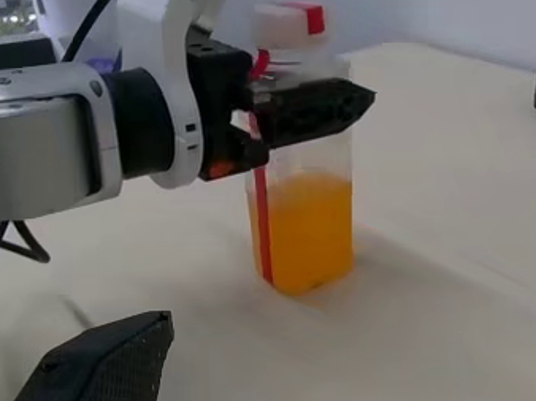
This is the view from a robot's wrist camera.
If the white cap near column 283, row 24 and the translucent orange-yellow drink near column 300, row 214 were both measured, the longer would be the translucent orange-yellow drink.
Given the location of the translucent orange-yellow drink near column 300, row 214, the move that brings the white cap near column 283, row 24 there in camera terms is 7 mm to the right, 93 mm down and 52 mm forward.
